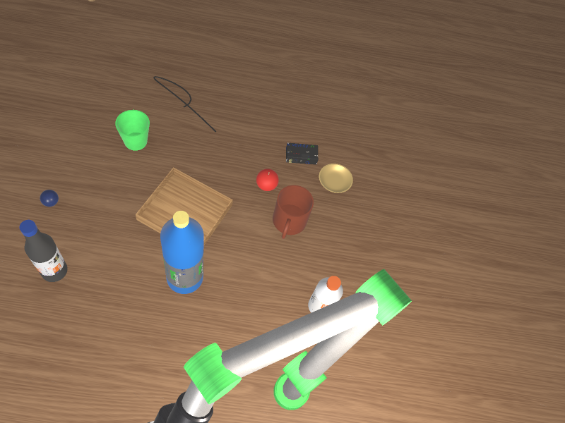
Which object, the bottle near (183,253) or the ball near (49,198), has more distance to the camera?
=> ball
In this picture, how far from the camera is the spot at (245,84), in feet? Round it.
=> 5
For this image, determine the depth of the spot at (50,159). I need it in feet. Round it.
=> 5
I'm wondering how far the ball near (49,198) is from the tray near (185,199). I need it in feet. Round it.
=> 1
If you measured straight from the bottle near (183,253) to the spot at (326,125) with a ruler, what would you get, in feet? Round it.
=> 2
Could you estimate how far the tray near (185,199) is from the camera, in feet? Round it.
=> 5
